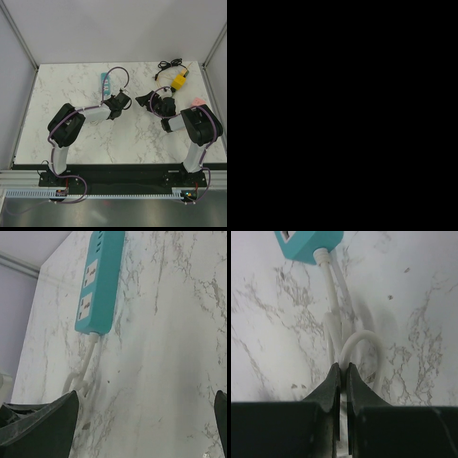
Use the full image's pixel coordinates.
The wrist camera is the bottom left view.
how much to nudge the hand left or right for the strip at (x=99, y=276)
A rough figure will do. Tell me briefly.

Estimate: 6 centimeters to the left.

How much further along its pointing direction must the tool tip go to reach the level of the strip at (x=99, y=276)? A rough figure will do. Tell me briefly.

22 centimeters ahead.

